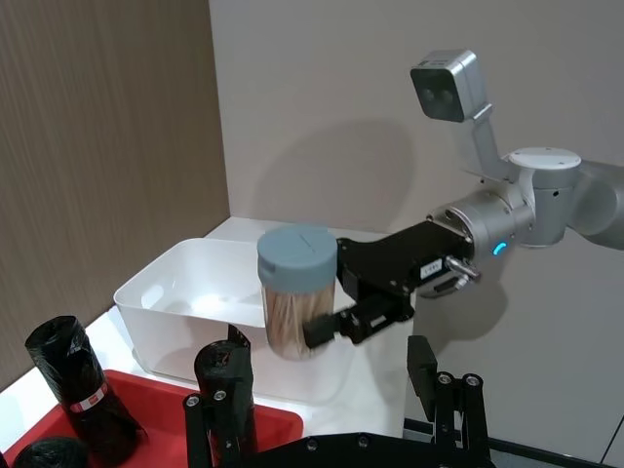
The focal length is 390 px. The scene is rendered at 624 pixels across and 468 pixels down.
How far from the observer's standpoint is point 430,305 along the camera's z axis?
99.1cm

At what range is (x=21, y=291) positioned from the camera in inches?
19.57

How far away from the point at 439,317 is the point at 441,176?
0.389 metres

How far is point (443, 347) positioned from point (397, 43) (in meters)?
0.762

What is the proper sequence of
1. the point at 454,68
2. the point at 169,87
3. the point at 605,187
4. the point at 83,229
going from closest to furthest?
1. the point at 454,68
2. the point at 605,187
3. the point at 83,229
4. the point at 169,87

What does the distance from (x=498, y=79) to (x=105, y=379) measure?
2.579 ft

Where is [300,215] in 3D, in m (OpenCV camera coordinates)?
(-0.032, -0.032, 0.945)

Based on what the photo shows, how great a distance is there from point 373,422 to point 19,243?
495mm

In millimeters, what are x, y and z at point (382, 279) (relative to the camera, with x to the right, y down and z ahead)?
(48, 35, 268)

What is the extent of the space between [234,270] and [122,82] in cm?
35.7

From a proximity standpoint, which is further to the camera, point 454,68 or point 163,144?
point 163,144

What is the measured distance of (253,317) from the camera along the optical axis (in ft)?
2.044

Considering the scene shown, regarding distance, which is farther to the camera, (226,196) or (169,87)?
(226,196)

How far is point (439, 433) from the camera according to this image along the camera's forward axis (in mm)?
139

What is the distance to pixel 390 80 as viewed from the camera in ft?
2.534

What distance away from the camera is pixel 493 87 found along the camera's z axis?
731 mm

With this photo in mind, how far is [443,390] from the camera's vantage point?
152 millimetres

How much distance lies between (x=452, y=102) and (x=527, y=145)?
23.63 inches

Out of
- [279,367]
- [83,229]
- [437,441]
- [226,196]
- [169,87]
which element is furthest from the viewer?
[226,196]

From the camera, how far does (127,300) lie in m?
0.495

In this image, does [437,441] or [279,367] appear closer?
[437,441]

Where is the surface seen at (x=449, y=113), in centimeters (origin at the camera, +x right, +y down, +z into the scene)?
(9.6, -8.2, 27.1)

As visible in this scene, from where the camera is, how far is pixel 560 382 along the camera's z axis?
0.977 meters
